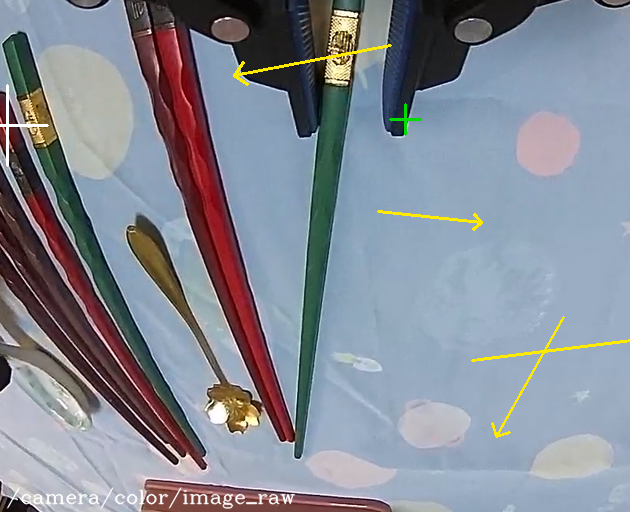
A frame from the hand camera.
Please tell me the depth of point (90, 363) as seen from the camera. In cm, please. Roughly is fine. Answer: 23
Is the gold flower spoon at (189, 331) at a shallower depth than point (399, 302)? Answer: no
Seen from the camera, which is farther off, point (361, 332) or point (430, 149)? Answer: point (361, 332)
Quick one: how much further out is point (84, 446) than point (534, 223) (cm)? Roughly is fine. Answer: 17
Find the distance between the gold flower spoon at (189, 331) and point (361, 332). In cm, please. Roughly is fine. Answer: 7
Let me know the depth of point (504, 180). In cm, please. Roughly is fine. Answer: 13
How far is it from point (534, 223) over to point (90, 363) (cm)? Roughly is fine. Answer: 22
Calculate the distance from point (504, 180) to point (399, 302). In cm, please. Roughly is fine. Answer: 6
